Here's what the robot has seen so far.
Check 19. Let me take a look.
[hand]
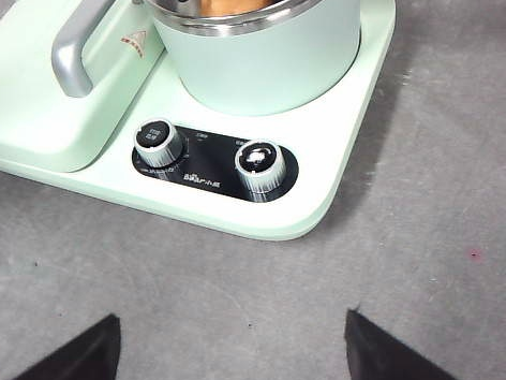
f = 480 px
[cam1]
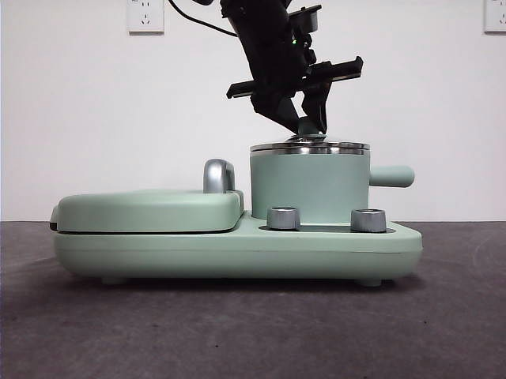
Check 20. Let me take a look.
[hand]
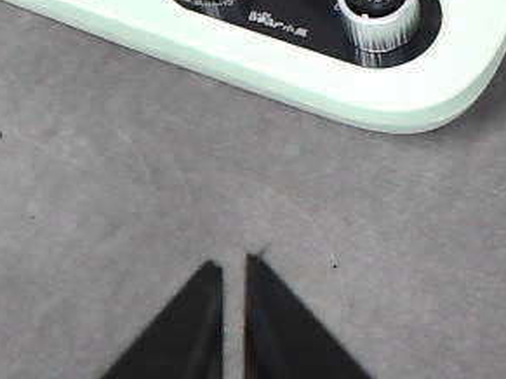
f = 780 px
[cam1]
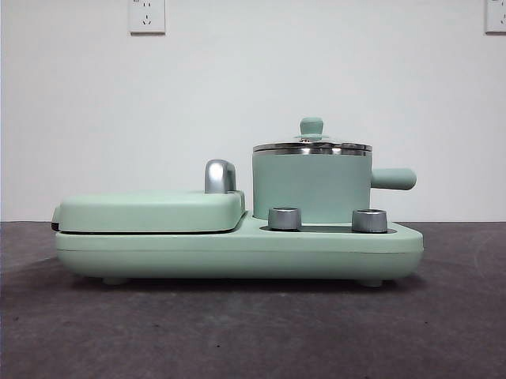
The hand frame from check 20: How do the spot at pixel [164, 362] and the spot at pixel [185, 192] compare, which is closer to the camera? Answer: the spot at pixel [164, 362]
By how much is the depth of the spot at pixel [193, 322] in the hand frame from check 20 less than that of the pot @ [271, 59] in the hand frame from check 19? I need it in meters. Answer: 0.231 metres
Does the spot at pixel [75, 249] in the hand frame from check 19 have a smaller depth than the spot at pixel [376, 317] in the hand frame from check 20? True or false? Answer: false
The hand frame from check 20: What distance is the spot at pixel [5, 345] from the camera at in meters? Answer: 0.373 metres
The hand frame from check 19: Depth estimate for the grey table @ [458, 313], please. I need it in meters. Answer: 0.326 metres
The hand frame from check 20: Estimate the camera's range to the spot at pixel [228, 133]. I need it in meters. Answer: 0.394 metres
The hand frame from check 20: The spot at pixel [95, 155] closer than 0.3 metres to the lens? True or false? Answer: false
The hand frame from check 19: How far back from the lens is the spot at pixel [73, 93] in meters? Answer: 0.376 metres
